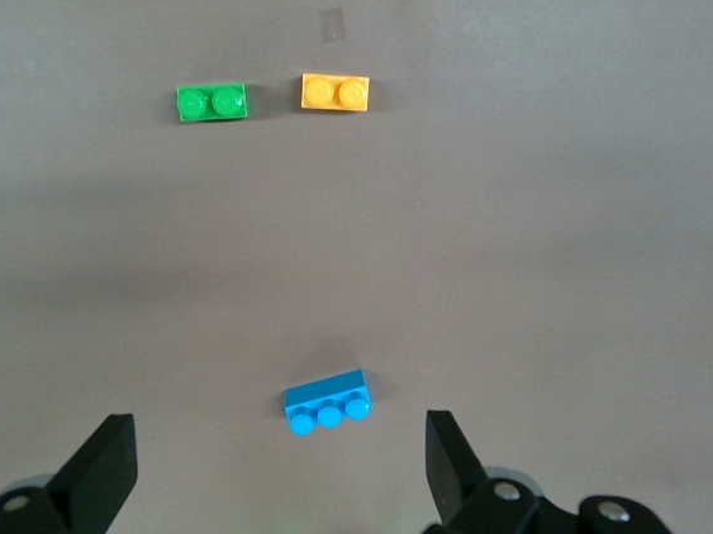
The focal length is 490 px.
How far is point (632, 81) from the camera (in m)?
0.50
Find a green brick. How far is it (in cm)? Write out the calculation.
Pixel: (201, 103)
Opposite edges: (177, 104), (245, 100)
Apparent size = √((245 - 177)² + (104 - 100)²) = 68 px
True size ≈ 6.2 cm
Depth = focal length · true size / apparent size = 490 · 6.2 / 68 = 44.7 cm
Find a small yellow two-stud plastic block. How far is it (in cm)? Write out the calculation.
Pixel: (326, 91)
Opposite edges: (303, 91), (367, 94)
Apparent size = √((367 - 303)² + (94 - 91)²) = 64 px
True size ≈ 5.9 cm
Depth = focal length · true size / apparent size = 490 · 5.9 / 64 = 45.2 cm
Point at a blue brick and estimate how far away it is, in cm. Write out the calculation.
Pixel: (323, 401)
Opposite edges: (286, 415), (369, 392)
Apparent size = √((369 - 286)² + (415 - 392)²) = 86 px
True size ≈ 9.5 cm
Depth = focal length · true size / apparent size = 490 · 9.5 / 86 = 54.1 cm
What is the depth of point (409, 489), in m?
0.63
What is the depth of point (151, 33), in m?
0.47
